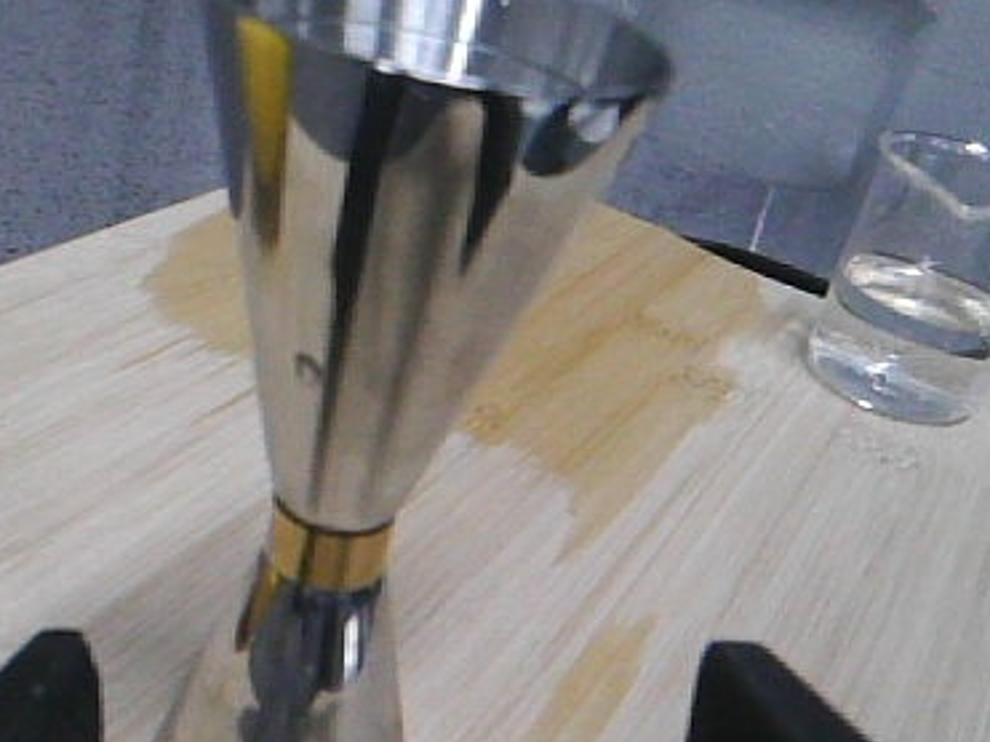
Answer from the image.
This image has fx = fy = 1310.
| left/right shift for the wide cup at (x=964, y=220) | 133 millimeters right |
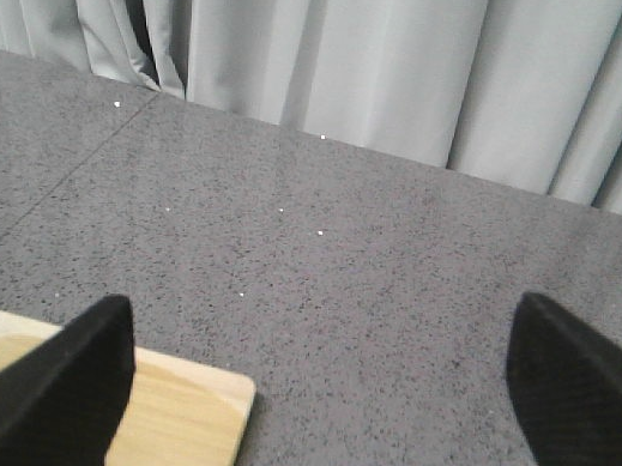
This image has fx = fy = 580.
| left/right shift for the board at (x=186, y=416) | 76 millimeters left |
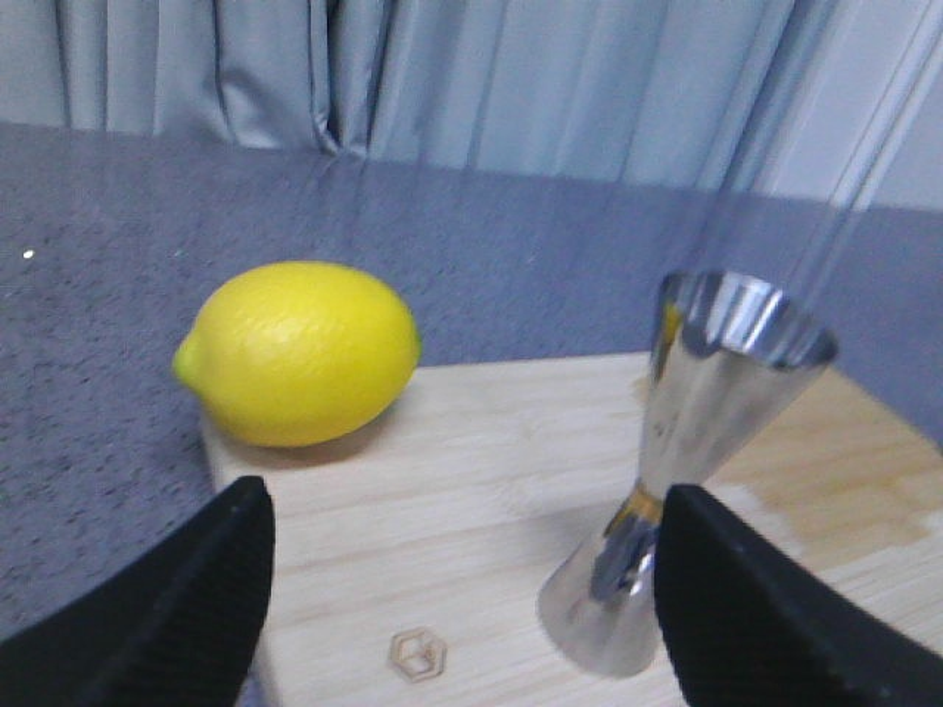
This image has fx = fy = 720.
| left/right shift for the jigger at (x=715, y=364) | 61 millimeters right |
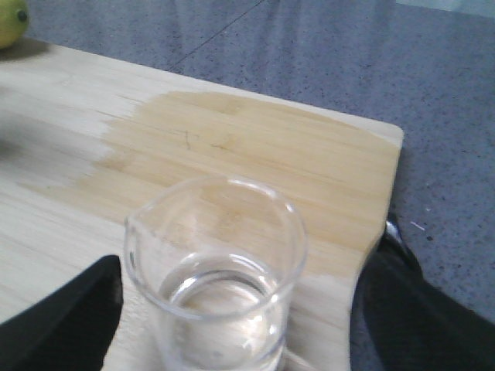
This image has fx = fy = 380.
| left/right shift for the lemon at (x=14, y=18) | 183 millimeters left |
